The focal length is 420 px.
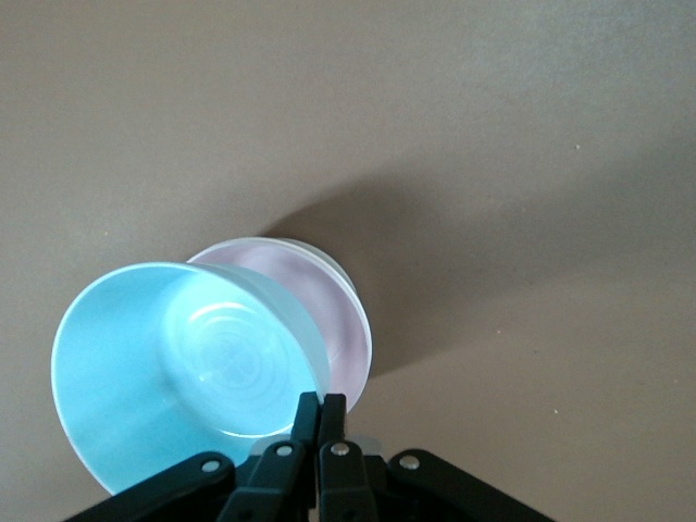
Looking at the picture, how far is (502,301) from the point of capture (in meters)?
0.248

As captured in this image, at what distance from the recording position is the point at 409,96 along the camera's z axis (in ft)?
0.737

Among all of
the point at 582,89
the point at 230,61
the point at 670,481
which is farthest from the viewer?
the point at 670,481

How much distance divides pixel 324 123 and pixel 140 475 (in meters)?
0.195

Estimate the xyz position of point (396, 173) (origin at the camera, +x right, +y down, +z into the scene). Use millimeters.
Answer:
(26, -50, 237)

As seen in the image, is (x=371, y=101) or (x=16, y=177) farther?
(x=16, y=177)

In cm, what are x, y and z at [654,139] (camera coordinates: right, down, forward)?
(15.5, -6.3, 21.2)

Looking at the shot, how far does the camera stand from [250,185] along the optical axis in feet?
0.825

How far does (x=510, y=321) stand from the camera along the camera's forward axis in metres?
0.250

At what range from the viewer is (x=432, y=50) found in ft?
0.711

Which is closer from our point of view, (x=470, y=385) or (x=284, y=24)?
(x=284, y=24)

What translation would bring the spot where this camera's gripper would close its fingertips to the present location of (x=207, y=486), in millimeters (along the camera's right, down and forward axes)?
(-24, -5, -62)

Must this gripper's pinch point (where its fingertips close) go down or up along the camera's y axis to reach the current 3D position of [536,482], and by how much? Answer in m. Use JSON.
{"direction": "down", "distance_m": 0.086}

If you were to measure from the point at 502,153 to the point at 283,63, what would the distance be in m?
0.129

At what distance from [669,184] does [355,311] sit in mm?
180

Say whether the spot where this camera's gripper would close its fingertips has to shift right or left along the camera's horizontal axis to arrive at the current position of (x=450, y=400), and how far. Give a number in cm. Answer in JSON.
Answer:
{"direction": "right", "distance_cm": 7.5}

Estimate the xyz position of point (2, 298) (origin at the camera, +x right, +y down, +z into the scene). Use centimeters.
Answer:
(-25.0, 2.6, 29.9)

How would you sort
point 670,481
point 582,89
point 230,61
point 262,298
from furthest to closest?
point 670,481 > point 230,61 > point 582,89 > point 262,298

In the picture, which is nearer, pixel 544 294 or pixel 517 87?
pixel 517 87

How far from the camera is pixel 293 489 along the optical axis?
9.8 cm

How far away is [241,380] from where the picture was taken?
0.214m

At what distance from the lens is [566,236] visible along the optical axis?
23.2 centimetres

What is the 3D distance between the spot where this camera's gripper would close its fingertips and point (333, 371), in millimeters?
78

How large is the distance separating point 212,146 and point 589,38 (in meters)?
0.208

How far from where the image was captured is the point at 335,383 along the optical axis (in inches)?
9.50

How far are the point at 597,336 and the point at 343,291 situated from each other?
15.1cm

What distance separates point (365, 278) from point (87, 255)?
18.9cm
